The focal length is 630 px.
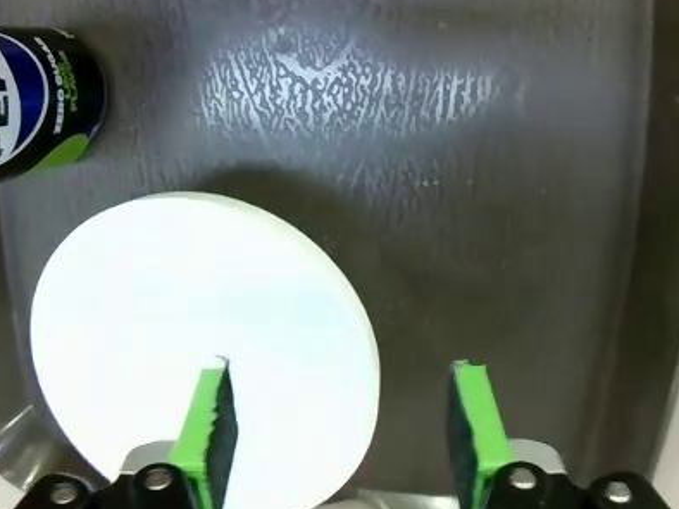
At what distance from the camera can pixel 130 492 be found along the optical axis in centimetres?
10.3

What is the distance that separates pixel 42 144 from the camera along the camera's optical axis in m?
0.18

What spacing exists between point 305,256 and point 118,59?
0.11 meters

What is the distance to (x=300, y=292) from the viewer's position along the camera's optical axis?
0.541 ft

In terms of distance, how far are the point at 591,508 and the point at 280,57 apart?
0.537ft

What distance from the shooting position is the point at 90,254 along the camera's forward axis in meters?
0.17

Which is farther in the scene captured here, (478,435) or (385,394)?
(385,394)

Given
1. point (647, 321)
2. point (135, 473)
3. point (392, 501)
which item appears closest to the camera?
point (135, 473)

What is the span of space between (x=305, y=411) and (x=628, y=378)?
12.2 cm

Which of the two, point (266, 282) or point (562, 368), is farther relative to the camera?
point (562, 368)

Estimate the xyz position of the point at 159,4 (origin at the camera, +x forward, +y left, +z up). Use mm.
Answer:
(201, 63, 87)

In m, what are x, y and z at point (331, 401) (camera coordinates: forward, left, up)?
(0.174, 0.002, -0.041)

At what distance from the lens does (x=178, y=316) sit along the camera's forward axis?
0.17 meters

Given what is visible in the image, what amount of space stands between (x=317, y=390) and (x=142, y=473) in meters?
0.07

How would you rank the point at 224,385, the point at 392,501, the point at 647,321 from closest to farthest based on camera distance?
the point at 224,385
the point at 647,321
the point at 392,501

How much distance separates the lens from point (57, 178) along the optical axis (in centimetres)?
22.7

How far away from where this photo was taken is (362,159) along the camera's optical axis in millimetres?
208

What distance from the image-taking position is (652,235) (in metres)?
0.20

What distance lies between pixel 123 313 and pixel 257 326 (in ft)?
0.14

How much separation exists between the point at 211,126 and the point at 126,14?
5.2 cm

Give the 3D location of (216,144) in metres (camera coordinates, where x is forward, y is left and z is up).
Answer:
(0.214, 0.043, 0.038)

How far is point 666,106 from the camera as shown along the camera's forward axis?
18.2 centimetres
